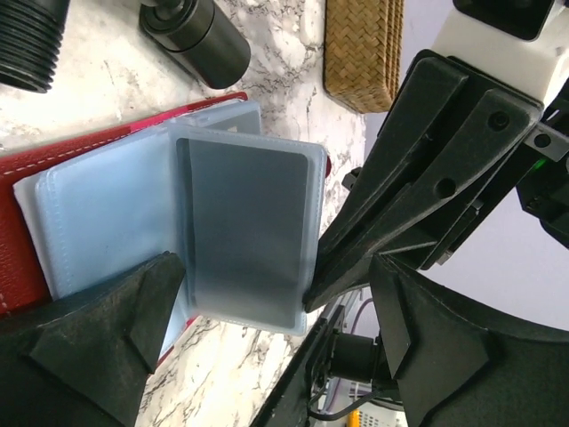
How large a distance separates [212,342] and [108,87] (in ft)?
0.479

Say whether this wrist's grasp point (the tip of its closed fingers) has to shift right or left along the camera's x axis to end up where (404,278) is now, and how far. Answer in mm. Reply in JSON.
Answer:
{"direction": "right", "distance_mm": 45}

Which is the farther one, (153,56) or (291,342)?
(291,342)

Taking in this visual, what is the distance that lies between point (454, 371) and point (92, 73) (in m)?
0.137

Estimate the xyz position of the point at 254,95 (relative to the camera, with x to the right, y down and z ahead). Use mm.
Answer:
(-21, -79, 226)

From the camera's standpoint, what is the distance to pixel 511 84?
0.462ft

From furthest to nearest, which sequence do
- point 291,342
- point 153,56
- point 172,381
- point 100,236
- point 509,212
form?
point 509,212
point 291,342
point 172,381
point 153,56
point 100,236

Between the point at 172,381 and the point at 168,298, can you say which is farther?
the point at 172,381

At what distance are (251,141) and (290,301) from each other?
0.237ft

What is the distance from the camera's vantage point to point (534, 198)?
0.211 metres

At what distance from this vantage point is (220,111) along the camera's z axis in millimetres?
164

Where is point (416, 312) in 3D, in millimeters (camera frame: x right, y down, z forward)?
(38, 28, 103)

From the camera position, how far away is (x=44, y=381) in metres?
0.071

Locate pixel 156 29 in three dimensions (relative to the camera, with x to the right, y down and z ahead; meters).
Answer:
(-0.048, -0.069, 0.126)

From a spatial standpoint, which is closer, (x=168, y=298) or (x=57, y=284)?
(x=57, y=284)

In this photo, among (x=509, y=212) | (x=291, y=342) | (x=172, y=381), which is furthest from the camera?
(x=509, y=212)

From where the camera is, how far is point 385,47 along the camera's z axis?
0.343m

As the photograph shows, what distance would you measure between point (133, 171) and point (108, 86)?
0.032 meters

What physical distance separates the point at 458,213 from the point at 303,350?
299mm

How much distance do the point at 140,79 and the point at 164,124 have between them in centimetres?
1.9

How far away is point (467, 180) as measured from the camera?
0.141 metres

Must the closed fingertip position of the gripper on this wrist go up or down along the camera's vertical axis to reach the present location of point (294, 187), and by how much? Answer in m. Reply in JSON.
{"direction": "up", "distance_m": 0.030}

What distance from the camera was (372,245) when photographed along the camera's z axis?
0.154 metres

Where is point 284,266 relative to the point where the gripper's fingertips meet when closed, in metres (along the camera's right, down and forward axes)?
(0.006, 0.002, 0.000)

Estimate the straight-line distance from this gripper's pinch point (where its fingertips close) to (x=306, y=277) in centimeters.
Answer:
1.6

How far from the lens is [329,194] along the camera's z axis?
0.450 metres

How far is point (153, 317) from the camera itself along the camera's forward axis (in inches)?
5.06
